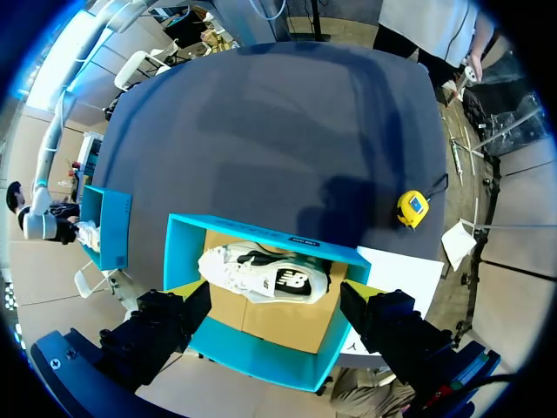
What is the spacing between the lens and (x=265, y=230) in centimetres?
39.4

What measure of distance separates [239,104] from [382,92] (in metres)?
0.409

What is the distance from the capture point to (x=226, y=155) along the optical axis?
457 mm

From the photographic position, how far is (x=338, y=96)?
0.393 m

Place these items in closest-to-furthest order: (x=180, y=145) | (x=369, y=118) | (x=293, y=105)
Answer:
(x=369, y=118) < (x=293, y=105) < (x=180, y=145)

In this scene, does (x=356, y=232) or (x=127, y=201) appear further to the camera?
(x=127, y=201)

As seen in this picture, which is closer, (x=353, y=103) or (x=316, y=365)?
(x=316, y=365)

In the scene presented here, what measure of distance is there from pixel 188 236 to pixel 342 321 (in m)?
0.368

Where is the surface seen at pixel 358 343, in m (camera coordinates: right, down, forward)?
(0.207, 0.332, 0.349)

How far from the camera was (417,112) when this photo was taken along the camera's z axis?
0.337 m

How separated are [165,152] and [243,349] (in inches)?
24.88

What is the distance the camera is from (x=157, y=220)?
51.0cm

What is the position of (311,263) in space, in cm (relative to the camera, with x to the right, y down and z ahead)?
(6.5, 9.5, 33.6)

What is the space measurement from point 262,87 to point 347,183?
14.39 inches

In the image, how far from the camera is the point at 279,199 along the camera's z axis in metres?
0.416

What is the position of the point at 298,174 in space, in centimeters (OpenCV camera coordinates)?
(4.8, -8.7, 40.9)

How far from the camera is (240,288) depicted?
1.075 ft

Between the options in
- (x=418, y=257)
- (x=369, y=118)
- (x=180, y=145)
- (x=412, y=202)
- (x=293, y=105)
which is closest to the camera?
(x=412, y=202)

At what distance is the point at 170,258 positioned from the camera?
0.331 m

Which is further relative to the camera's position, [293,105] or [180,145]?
[180,145]

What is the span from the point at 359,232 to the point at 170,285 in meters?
0.431

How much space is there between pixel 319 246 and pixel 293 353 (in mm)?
301

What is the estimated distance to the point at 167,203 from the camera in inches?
19.73
